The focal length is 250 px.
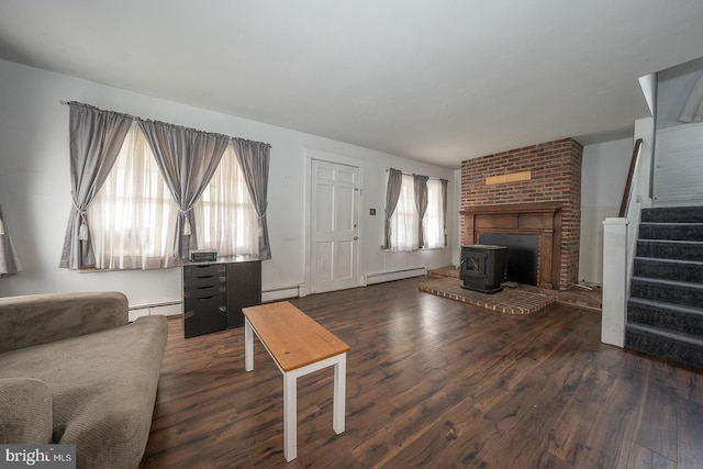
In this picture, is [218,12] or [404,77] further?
[404,77]

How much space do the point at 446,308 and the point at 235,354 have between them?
2.57 metres

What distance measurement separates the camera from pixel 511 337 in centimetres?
251

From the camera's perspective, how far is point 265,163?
3480mm

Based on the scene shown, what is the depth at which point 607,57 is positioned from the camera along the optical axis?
209 centimetres

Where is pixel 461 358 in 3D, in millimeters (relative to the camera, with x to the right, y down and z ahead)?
(920, 1034, 2121)

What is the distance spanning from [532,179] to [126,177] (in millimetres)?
5734

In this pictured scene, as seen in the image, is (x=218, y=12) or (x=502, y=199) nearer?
(x=218, y=12)

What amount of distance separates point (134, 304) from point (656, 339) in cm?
503

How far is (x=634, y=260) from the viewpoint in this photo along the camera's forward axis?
268 centimetres

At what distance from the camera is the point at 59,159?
2.43m

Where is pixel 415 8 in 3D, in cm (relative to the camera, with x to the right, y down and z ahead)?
(41, -144, 162)

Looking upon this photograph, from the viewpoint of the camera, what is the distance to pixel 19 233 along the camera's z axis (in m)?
2.31

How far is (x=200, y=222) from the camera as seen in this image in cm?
307

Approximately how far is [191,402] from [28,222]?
7.88 feet

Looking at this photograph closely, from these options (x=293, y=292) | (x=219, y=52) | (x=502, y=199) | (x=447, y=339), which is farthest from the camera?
(x=502, y=199)

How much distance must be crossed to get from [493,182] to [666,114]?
85.4 inches

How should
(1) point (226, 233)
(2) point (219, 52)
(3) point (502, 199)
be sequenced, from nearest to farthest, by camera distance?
(2) point (219, 52) < (1) point (226, 233) < (3) point (502, 199)

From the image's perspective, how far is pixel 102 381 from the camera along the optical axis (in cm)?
109

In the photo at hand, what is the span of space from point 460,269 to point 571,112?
250 centimetres

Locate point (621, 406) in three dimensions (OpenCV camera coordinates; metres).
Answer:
(1.66, 1.06, 1.57)

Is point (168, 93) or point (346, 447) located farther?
point (168, 93)

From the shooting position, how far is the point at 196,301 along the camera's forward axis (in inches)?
99.7
